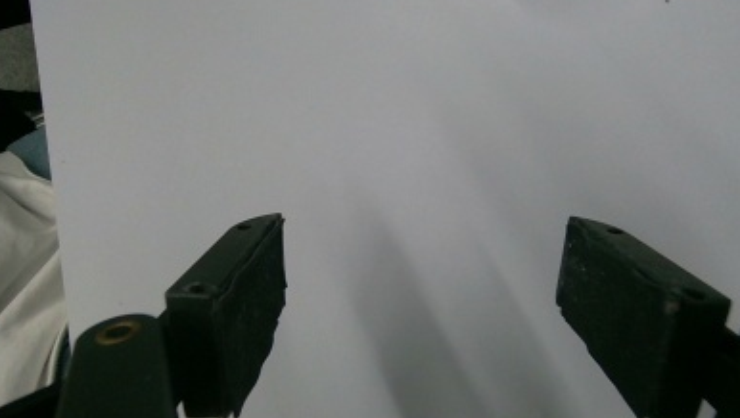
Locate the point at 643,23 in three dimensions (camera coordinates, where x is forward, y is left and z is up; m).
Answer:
(0.154, -0.104, 0.070)

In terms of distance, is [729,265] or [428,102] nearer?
[729,265]

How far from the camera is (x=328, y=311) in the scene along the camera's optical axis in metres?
0.14

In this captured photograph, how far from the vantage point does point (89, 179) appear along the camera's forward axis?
19.0 cm

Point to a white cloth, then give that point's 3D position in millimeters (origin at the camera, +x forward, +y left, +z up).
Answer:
(6, 267), at (255, 218, -35)

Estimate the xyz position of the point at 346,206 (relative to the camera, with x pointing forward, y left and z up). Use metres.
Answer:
(0.155, 0.009, 0.001)

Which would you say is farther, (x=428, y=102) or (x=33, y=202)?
(x=33, y=202)

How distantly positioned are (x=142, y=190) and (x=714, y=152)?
215 mm

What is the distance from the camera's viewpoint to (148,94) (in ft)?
0.66

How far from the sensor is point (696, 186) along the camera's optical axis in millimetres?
129

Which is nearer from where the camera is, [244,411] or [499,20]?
[244,411]

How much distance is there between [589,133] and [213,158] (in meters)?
0.15

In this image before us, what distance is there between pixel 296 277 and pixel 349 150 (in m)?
0.05

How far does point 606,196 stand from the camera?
0.441 feet

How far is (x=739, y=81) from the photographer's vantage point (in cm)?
13.8

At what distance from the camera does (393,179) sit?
0.15 meters

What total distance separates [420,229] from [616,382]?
0.259 ft

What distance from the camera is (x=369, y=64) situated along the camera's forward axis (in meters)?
0.18
